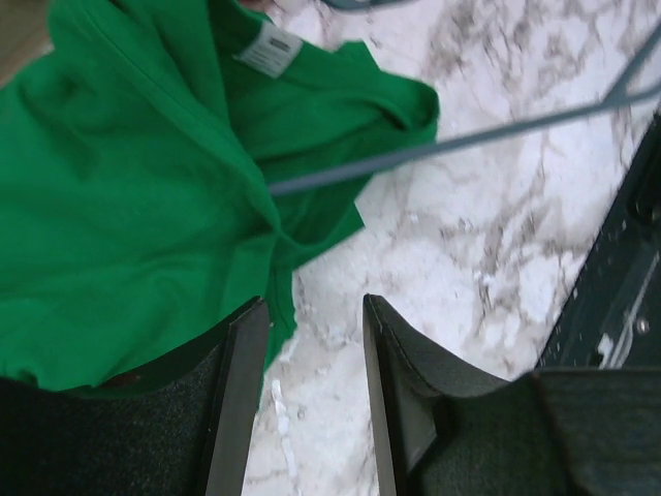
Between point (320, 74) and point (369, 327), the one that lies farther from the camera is point (320, 74).
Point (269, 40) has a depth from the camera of 0.224 metres.
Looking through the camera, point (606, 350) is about 0.343 metres away.
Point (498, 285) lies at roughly 0.314 metres from the camera.
